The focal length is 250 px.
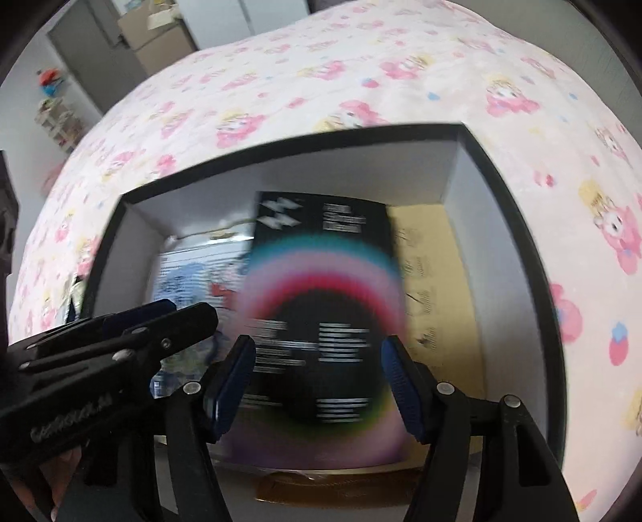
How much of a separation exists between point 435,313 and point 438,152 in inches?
4.55

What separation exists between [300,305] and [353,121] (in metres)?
0.249

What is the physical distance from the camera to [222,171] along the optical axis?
0.526ft

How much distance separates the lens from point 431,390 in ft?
0.226

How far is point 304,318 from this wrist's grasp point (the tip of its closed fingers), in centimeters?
1.6

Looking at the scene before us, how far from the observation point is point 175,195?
17.5cm

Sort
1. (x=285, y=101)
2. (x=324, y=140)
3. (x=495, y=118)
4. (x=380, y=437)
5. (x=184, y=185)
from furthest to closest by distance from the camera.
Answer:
(x=285, y=101)
(x=495, y=118)
(x=184, y=185)
(x=324, y=140)
(x=380, y=437)

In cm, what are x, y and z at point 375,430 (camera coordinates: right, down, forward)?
(3.1, 8.4, 11.2)

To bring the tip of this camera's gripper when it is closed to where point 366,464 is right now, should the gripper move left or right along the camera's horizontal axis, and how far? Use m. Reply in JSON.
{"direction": "right", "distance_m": 0.027}

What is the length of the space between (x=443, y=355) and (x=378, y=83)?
0.370m

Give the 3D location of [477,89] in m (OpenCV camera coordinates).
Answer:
(0.218, -0.252, 0.212)

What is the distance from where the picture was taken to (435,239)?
180mm

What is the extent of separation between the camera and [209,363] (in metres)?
0.156

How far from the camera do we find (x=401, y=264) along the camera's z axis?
0.583ft

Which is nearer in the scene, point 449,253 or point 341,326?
point 341,326

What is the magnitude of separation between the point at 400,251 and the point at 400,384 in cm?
12.0

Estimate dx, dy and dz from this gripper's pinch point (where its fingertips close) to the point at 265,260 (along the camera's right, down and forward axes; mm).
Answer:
(-33, -45, 23)

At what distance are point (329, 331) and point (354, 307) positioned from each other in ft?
0.063

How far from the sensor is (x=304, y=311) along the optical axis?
13.7 centimetres

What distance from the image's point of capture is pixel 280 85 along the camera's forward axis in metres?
0.345

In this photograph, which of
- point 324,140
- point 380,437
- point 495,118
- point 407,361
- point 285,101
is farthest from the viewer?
point 285,101

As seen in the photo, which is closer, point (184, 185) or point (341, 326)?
point (341, 326)

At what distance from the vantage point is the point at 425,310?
16.1cm

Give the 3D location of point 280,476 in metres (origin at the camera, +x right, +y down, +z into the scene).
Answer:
(-0.027, 0.145, 0.133)

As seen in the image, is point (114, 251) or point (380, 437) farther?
point (114, 251)

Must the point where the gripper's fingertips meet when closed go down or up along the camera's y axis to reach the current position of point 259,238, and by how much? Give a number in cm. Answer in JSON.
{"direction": "up", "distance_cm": 6.0}

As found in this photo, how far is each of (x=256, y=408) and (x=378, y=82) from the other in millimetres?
418
